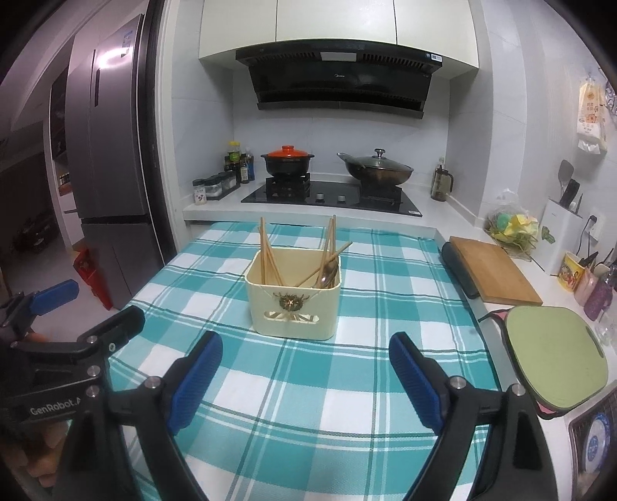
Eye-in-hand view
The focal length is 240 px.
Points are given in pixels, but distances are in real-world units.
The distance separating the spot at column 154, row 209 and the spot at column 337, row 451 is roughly 1041 mm.
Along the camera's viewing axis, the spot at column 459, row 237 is 647 mm out.
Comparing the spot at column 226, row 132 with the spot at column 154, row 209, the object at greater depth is the spot at column 226, row 132.
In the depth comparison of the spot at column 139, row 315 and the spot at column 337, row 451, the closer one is the spot at column 139, row 315.
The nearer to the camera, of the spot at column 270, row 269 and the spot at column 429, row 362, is the spot at column 429, row 362.
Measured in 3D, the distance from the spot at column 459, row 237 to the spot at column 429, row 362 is 728 mm.
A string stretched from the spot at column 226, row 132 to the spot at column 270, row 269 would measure 1090 mm.
